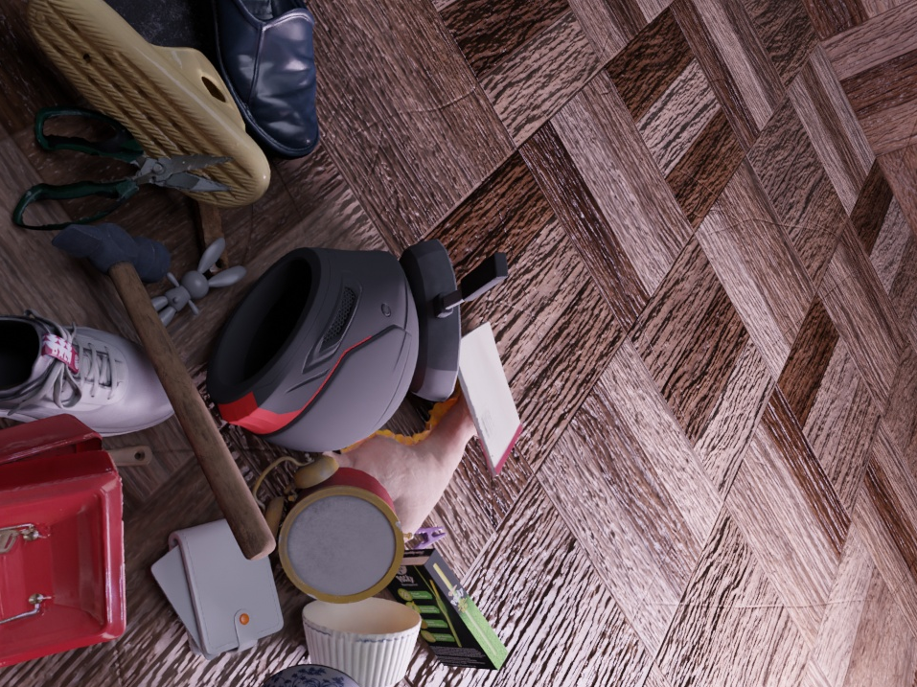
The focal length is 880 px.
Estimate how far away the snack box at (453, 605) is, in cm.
93.6
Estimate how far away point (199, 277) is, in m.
0.836
